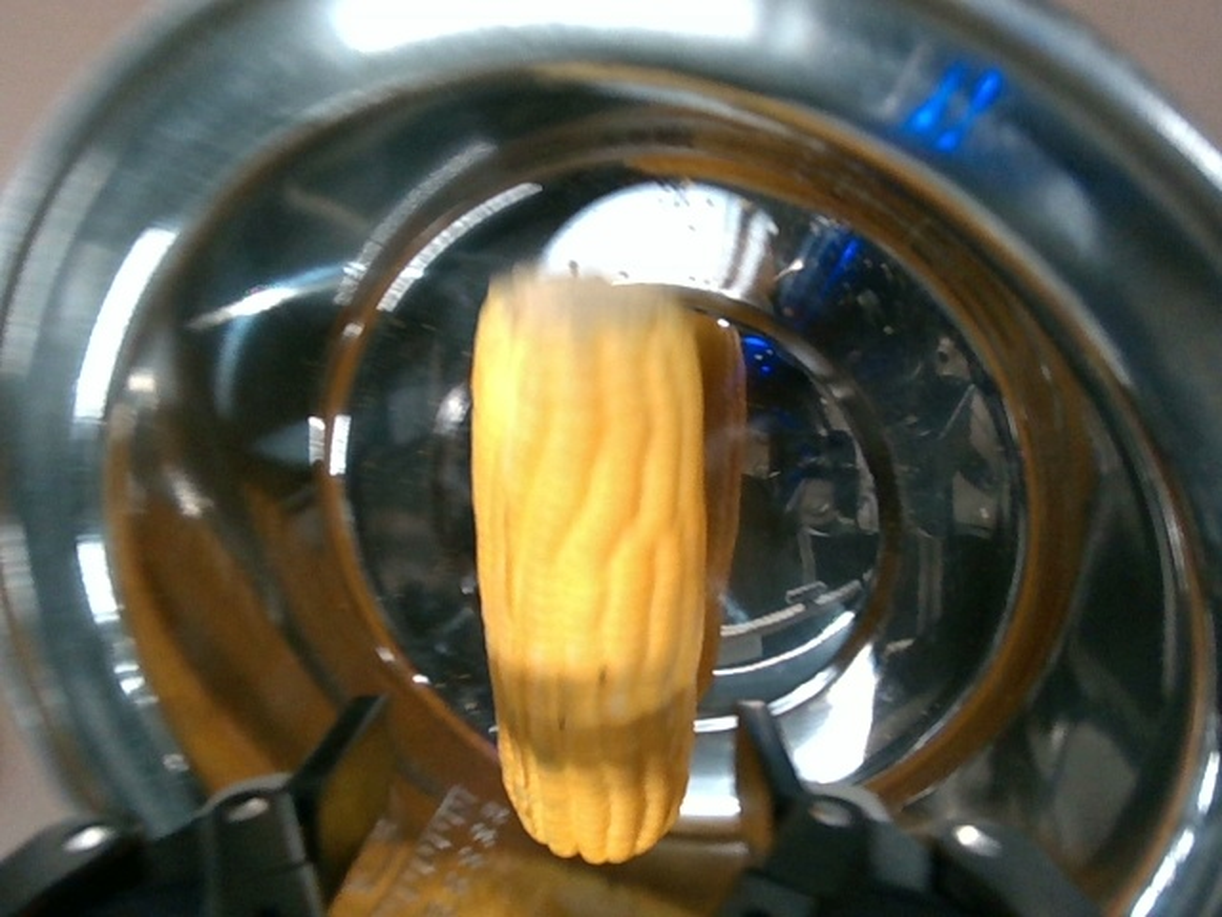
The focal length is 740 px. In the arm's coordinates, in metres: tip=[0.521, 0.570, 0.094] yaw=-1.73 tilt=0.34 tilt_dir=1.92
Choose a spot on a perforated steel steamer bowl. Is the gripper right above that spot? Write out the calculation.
Perforated steel steamer bowl: pixel (948, 220)
Where the gripper would land: (567, 730)
Offset right in the picture ≈ 0.069 m
Offset up in the picture ≈ 0.106 m
Picture right, in the arm's axes = (cos(yaw), sin(yaw)) = (cos(-1.73), sin(-1.73)) = (-0.159, -0.987)
Picture up, in the arm's axes = (-sin(yaw), cos(yaw)) = (0.987, -0.159)
Move = offset right * picture right + offset up * picture up = 0.069 * (-0.159, -0.987) + 0.106 * (0.987, -0.159) = (0.094, -0.085) m
New position = tip + move = (0.521, 0.570) + (0.094, -0.085) = (0.615, 0.485) m
Distance to move = sqrt(0.094^2 + (-0.085)^2) = 0.127 m
Lined up (within 0.02 m)? 0.127 >= 0.02, so no
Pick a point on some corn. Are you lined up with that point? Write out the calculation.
Corn: pixel (600, 381)
Where the gripper would land: (567, 730)
Offset right in the picture ≈ 0.013 m
Offset up in the picture ≈ 0.080 m
Picture right, in the arm's axes = (cos(yaw), sin(yaw)) = (cos(-1.73), sin(-1.73)) = (-0.159, -0.987)
Picture up, in the arm's axes = (-sin(yaw), cos(yaw)) = (0.987, -0.159)
Move = offset right * picture right + offset up * picture up = 0.013 * (-0.159, -0.987) + 0.080 * (0.987, -0.159) = (0.077, -0.026) m
New position = tip + move = (0.521, 0.570) + (0.077, -0.026) = (0.598, 0.544) m
Distance to move = sqrt(0.077^2 + (-0.026)^2) = 0.081 m
Lined up (within 0.02 m)? 0.081 >= 0.02, so no
